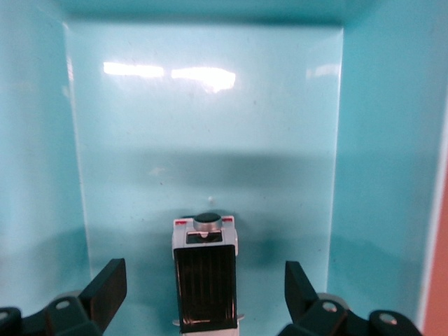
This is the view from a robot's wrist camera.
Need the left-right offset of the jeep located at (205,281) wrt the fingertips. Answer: left 3 millimetres
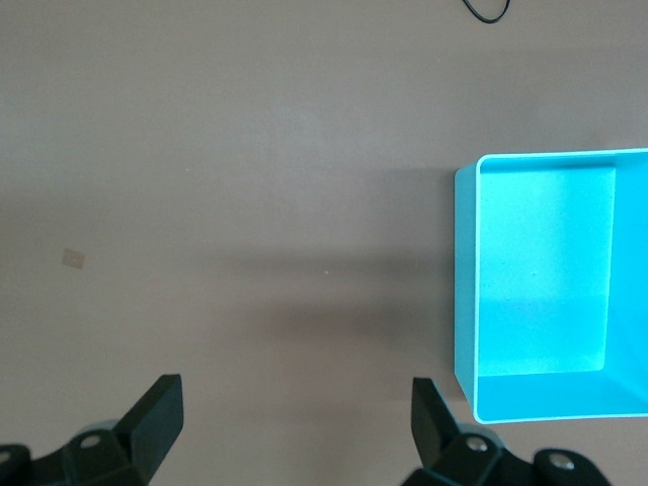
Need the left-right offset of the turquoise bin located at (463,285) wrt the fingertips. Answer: right 190 millimetres
